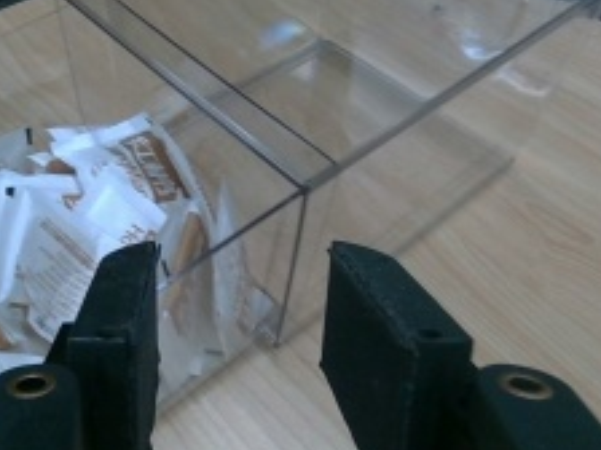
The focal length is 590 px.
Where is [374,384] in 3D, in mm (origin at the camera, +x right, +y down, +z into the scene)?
(10, 23, 85)

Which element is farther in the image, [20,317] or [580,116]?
[580,116]

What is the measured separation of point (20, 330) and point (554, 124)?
0.33 m

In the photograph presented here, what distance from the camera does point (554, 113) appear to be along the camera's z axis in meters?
0.39

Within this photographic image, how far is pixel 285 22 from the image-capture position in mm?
383

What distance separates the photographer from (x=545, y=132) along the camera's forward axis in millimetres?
381

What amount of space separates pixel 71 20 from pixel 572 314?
0.878ft

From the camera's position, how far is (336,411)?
254 mm

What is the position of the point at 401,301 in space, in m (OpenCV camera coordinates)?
(0.014, 0.011, 0.086)

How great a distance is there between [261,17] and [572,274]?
8.79 inches

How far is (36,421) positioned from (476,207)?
1.006 feet

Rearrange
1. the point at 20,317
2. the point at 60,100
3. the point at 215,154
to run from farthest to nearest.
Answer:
the point at 60,100
the point at 215,154
the point at 20,317

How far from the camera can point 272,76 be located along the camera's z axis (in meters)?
0.39

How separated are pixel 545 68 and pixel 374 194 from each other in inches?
4.36

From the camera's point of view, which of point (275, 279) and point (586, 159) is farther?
point (586, 159)

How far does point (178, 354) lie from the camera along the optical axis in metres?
0.22

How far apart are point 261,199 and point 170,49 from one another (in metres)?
0.07

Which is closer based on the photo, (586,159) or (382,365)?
(382,365)

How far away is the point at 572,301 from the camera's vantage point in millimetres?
306

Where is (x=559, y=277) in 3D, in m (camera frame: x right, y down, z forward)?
(0.125, 0.027, 0.314)

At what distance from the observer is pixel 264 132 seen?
20.0 centimetres

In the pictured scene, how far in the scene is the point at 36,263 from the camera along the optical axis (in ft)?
0.63

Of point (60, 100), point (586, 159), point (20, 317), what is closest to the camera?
point (20, 317)
